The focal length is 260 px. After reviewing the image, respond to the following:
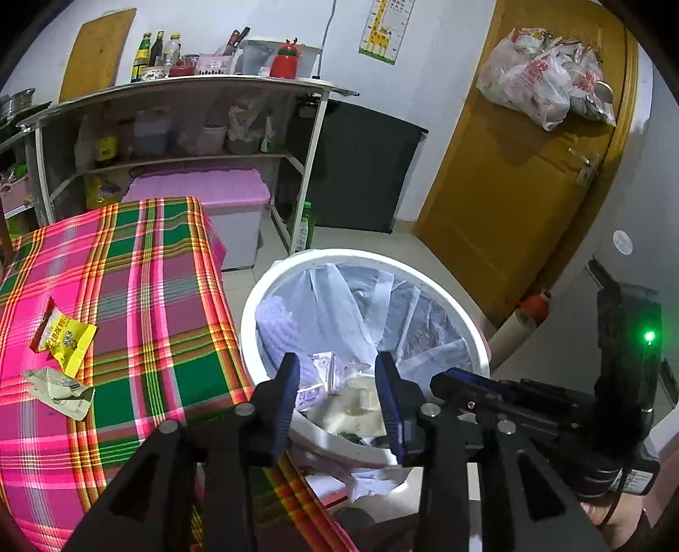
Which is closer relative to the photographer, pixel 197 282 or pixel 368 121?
pixel 197 282

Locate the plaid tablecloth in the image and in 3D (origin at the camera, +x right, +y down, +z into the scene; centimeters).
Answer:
(140, 306), at (-17.4, 1.3, 18.6)

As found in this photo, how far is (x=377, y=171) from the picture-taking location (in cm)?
124.0

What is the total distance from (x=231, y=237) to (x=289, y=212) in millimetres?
400

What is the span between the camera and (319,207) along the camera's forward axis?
128.4 centimetres

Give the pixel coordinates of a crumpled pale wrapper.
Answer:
(60,389)

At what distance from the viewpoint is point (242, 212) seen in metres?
0.788

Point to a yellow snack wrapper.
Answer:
[64,338]

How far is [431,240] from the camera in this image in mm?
1488

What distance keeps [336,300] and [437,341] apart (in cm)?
13.7

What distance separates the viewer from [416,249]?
1.469 m

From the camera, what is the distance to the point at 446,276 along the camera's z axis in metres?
1.342

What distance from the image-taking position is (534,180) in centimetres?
82.3

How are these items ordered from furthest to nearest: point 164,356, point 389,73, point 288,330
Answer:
point 389,73, point 288,330, point 164,356

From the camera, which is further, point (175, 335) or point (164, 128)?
point (164, 128)

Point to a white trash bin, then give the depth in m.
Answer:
(459, 314), 0.276 m

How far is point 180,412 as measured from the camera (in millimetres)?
139

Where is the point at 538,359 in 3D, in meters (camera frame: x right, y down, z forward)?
(0.538, 0.178, 0.524)

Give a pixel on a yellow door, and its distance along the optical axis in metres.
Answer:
[522,178], 0.879 metres

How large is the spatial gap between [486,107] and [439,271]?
0.967 metres

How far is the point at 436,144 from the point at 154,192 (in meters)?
1.393

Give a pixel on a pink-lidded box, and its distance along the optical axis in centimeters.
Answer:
(204, 191), 74.9 centimeters

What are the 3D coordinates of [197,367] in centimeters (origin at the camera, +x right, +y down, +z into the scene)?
(-10.1, 5.6, 16.7)
